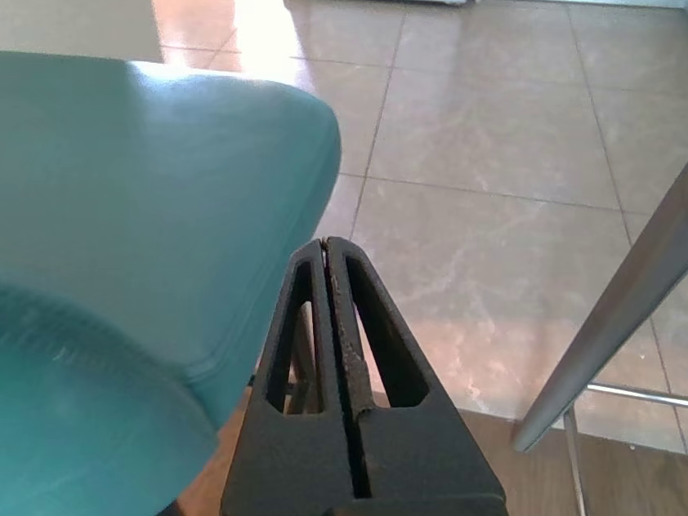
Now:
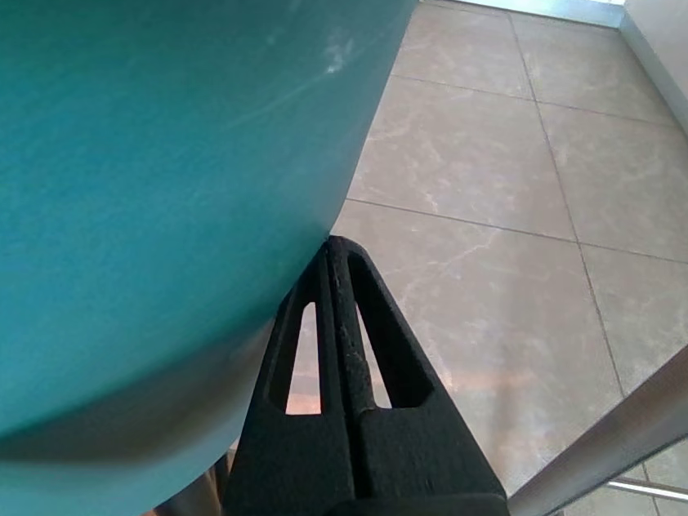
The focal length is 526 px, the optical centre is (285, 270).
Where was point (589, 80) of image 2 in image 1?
[646, 62]
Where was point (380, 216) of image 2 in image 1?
[433, 195]
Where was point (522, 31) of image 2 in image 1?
[579, 21]
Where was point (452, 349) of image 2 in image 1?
[495, 301]
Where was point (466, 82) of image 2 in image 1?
[520, 73]
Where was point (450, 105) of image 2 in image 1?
[503, 96]
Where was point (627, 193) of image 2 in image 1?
[677, 165]
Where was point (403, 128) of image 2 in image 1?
[457, 119]
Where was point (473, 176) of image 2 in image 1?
[522, 157]
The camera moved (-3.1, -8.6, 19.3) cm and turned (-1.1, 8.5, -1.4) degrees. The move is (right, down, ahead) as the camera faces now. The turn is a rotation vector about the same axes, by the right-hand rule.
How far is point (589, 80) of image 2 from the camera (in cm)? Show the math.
Match in image 1: (646, 62)
Lens distortion: small
Corrected for the turn = (646, 62) rotated by (1.1, -8.5, 1.4) degrees = (548, 76)
Shift in x = 548 - 589 = -41 px
Pixels from centre = 548 - 285 = 263 px
Depth = (focal length · move right - pixels from centre · move ahead) / shift = (526 · (-3.1) - 263 · 19.3) / (-41) = (-1630.6 - 5075.9) / (-41) = -6706.5 / (-41) = 163.6 cm
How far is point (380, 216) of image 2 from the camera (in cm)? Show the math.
Match in image 1: (433, 195)
Lens distortion: small
Corrected for the turn = (433, 195) rotated by (1.1, -8.5, 1.4) degrees = (354, 190)
Shift in x = 354 - 380 = -26 px
Pixels from centre = 354 - 285 = 69 px
Depth = (focal length · move right - pixels from centre · move ahead) / shift = (526 · (-3.1) - 69 · 19.3) / (-26) = (-1630.6 - 1331.7) / (-26) = -2962.3 / (-26) = 113.9 cm
